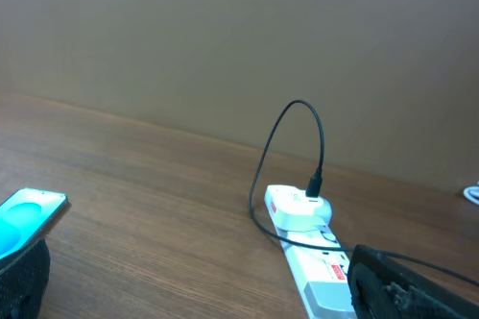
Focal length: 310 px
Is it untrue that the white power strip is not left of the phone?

no

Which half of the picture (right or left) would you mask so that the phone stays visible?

right

